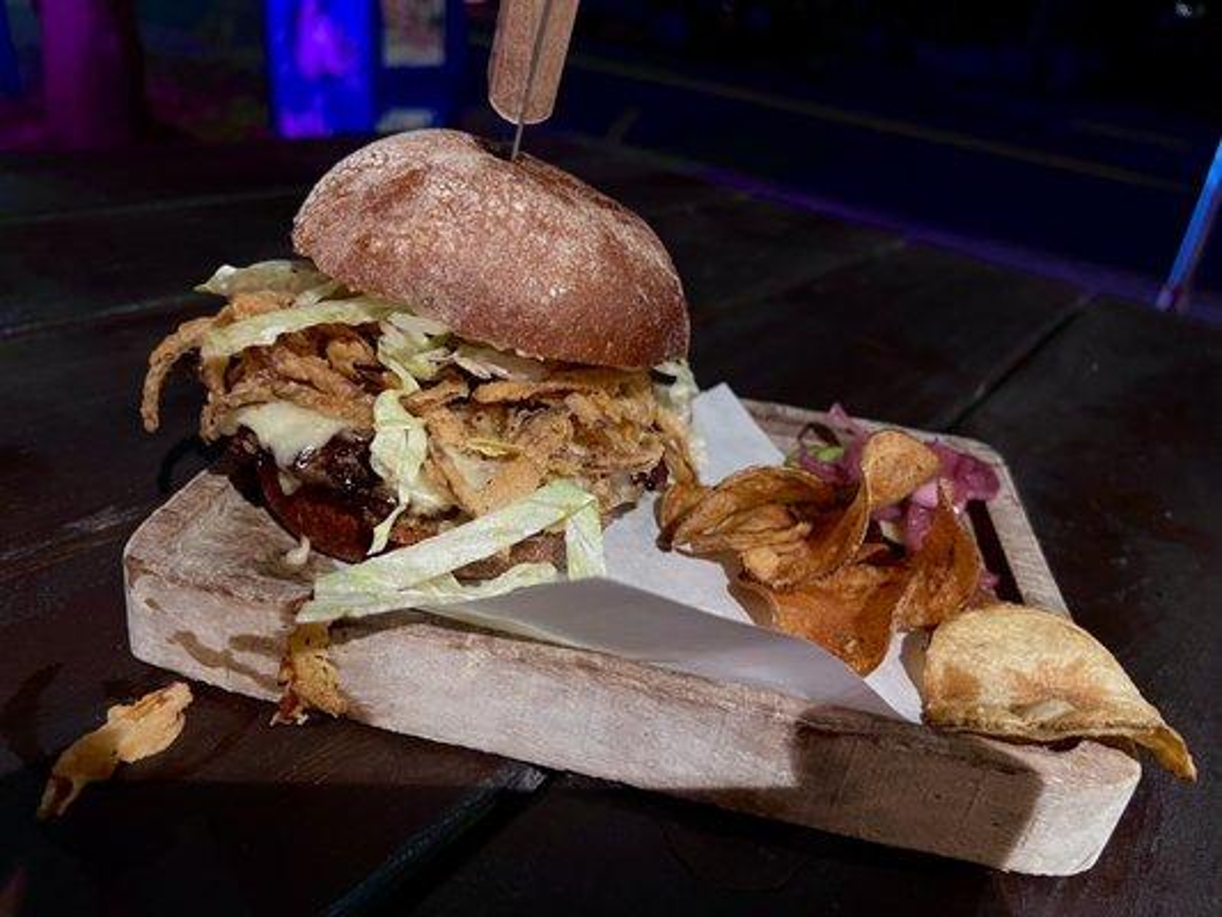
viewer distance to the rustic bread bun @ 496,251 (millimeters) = 404
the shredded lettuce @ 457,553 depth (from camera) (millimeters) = 394
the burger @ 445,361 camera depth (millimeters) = 421
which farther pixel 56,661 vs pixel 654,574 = pixel 654,574
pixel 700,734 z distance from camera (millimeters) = 374
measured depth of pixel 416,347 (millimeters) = 420
